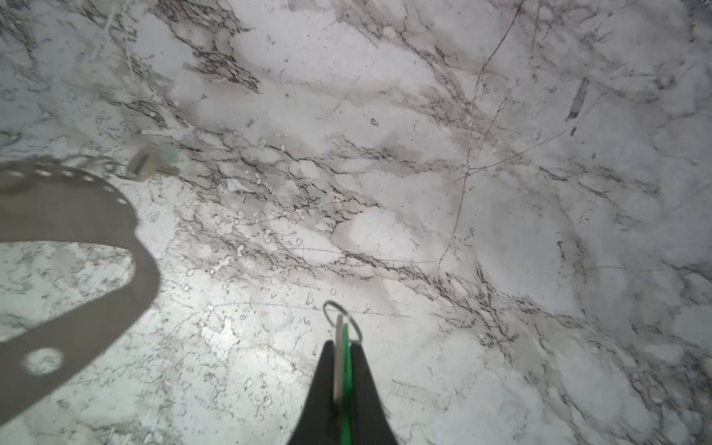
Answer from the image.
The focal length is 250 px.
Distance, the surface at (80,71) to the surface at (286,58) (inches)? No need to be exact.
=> 7 in
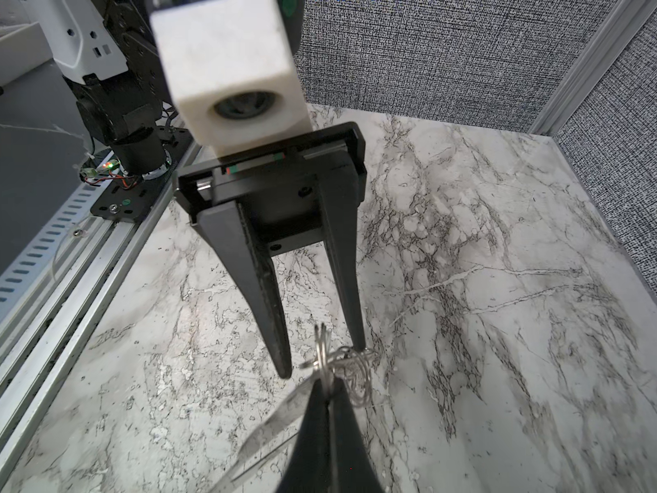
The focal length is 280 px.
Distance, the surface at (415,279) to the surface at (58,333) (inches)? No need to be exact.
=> 16 in
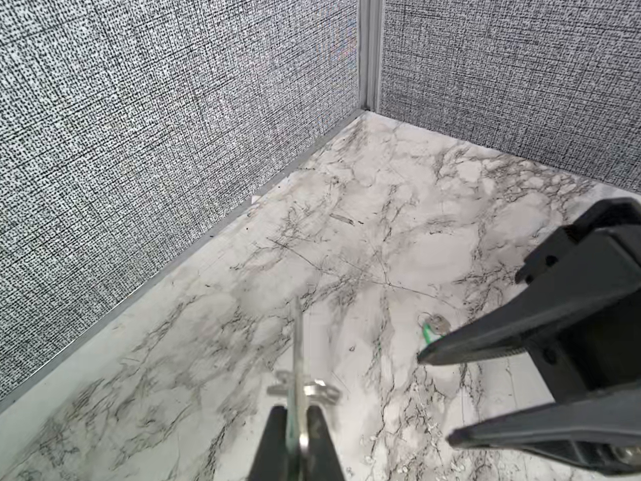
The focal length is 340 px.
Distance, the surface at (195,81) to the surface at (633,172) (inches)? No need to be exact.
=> 28 in
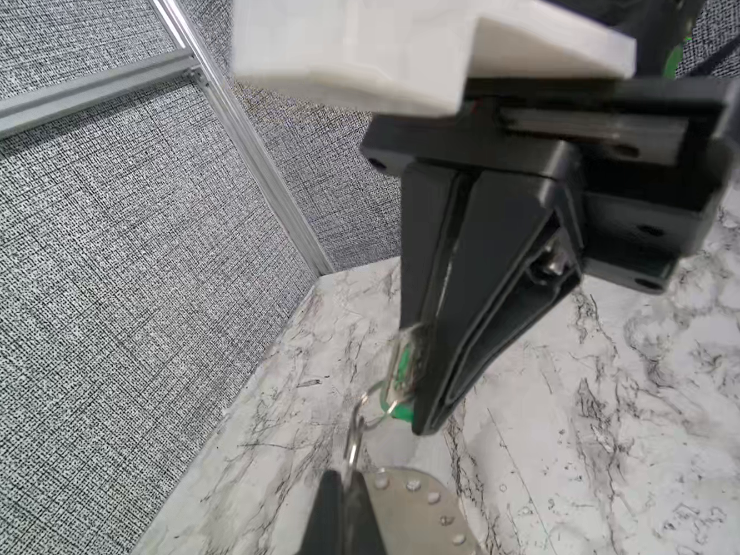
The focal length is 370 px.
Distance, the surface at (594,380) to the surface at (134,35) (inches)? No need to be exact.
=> 31 in
